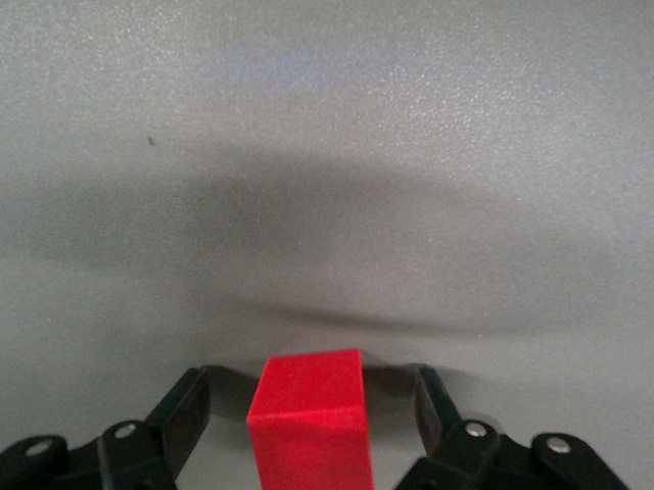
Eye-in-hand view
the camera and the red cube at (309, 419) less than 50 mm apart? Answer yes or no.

No.

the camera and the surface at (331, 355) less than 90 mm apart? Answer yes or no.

No.

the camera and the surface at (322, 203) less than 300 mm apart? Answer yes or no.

Yes.

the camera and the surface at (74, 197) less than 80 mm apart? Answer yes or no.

No.

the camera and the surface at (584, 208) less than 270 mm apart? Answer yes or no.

Yes.

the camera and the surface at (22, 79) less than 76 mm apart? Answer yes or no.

No.

